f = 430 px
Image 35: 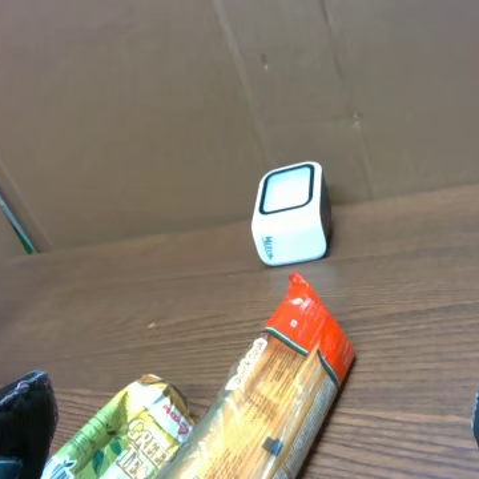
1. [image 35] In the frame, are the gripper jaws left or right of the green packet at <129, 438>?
Right.
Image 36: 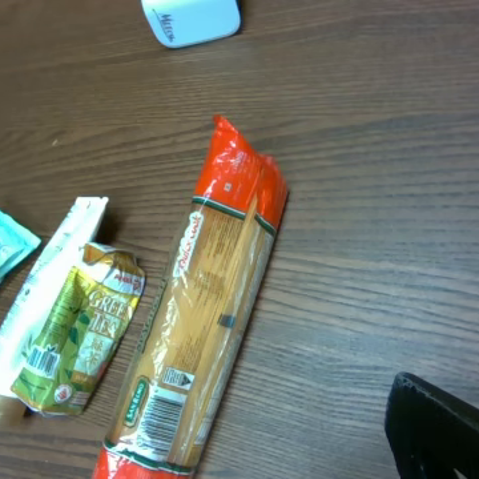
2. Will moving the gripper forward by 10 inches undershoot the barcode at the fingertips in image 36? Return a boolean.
False
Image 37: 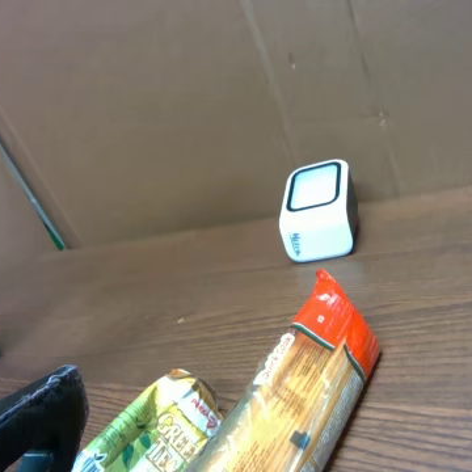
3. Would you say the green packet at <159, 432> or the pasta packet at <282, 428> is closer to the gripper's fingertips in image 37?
The pasta packet.
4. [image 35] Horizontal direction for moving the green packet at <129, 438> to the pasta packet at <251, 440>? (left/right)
Right.
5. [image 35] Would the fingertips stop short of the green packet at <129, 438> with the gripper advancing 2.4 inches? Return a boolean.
True
